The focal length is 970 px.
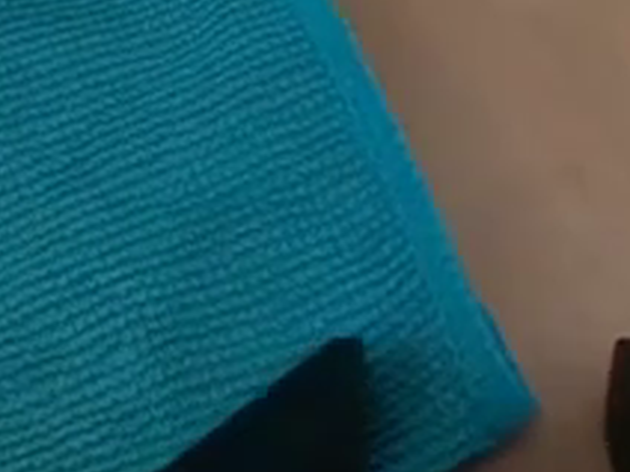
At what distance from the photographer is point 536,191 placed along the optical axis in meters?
0.109

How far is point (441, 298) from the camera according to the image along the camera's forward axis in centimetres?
10.4

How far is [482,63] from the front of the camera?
11.6 centimetres

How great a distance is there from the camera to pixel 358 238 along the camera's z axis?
0.360 ft

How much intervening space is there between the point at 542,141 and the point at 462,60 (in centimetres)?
1.5

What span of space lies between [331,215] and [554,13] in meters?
0.038

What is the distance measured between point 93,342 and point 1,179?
25 mm

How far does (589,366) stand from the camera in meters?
0.101

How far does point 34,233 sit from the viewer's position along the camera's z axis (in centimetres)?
11.8

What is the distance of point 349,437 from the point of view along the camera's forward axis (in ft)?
0.287

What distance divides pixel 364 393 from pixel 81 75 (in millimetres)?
56

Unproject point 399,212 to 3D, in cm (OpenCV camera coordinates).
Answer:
(1.0, -0.3, 10.9)

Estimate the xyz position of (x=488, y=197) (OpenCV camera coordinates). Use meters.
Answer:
(0.020, -0.004, 0.109)

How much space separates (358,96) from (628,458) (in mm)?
52

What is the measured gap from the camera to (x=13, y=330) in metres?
0.114

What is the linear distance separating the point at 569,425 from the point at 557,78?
42mm

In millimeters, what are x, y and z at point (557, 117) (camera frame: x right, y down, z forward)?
(29, -14, 112)

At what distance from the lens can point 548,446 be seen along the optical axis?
10.0cm
